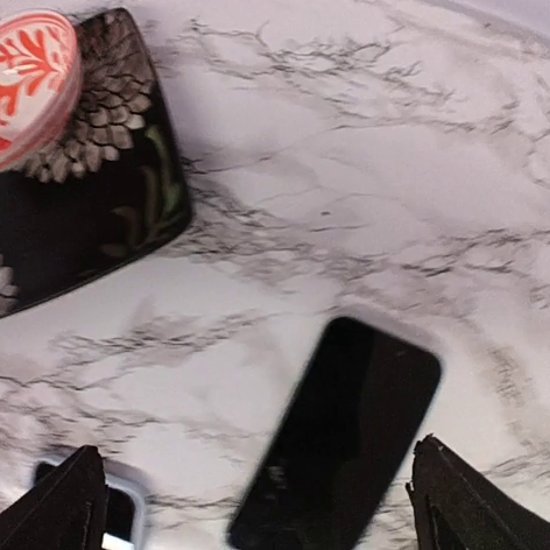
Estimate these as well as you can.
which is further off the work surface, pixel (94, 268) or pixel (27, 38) It's pixel (27, 38).
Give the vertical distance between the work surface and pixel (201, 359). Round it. Its height is 0 centimeters.
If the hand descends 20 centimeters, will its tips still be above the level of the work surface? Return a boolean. False
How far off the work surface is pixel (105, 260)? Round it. Its height is 2 centimeters.
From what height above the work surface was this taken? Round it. It's 22 centimeters up.
